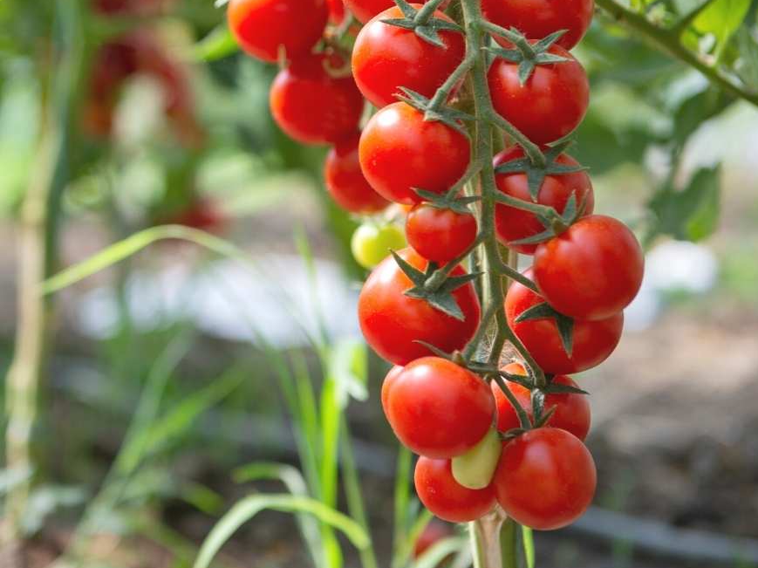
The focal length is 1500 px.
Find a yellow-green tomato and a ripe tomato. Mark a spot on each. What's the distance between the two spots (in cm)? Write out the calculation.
Yellow-green tomato: pixel (478, 462), depth ≈ 36.8 cm
Ripe tomato: pixel (412, 315), depth ≈ 37.1 cm
Gap across the image ≈ 4.0 cm
Depth gap = 37.1 - 36.8 = 0.3 cm
Straight-line distance = √(gap across the image² + depth gap²) = √(4.0² + 0.3²) = 4.0 cm
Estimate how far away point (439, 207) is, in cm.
36.2
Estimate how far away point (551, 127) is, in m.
0.368
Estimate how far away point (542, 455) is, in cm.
36.4
